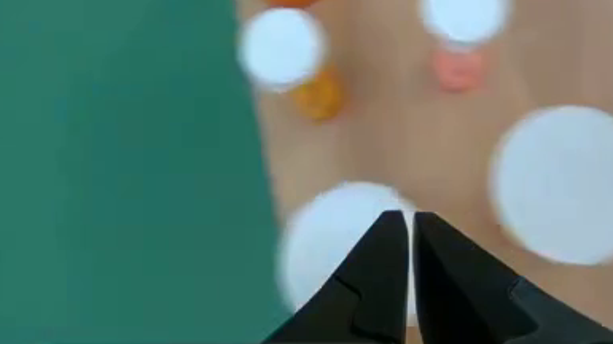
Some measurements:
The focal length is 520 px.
Prompt: How far is the spot at pixel (x=277, y=164) from me, looking through this camera?
[A] 36.3 centimetres [B] 23.4 centimetres
Response: B

Prompt: nearer the camera? the spot at pixel (x=195, y=228) or the spot at pixel (x=468, y=61)
[A] the spot at pixel (x=195, y=228) [B] the spot at pixel (x=468, y=61)
Response: B

Prompt: What's the depth of the spot at pixel (x=594, y=236) in this frame?
[A] 7.5 centimetres [B] 13.4 centimetres [C] 23.9 centimetres [D] 42.8 centimetres
Response: B

